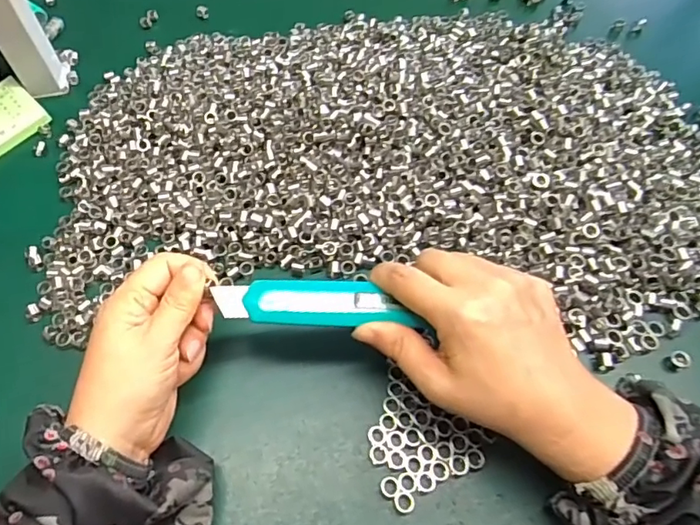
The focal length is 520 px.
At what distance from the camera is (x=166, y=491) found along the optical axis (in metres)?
0.263

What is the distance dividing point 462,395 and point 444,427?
6.3cm

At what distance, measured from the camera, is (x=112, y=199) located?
0.378 meters

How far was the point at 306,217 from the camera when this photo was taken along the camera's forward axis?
1.240 feet

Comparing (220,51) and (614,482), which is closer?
(614,482)

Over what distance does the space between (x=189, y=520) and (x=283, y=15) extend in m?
0.455

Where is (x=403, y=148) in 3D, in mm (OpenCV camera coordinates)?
(40, -90, 408)

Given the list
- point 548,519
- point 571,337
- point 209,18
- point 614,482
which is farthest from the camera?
point 209,18

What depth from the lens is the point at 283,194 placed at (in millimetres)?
387

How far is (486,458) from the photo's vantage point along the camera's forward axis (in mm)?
328

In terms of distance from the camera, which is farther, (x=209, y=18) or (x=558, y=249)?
(x=209, y=18)

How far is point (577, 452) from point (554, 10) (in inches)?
17.14

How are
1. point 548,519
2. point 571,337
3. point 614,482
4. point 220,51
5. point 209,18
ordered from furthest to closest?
1. point 209,18
2. point 220,51
3. point 571,337
4. point 548,519
5. point 614,482

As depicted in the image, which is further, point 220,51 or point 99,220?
point 220,51

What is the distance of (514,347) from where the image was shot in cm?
27.1

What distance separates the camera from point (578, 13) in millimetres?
516

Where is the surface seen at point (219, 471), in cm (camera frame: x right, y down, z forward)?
(-7.8, 12.0, 31.6)

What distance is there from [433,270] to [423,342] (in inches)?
1.54

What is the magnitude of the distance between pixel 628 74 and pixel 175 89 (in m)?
0.389

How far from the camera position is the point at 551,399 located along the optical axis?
10.64 inches

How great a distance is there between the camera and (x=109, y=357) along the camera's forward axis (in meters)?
0.261

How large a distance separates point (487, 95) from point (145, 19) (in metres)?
0.342

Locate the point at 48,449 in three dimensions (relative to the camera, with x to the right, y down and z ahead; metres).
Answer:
(-0.142, 0.086, 0.244)
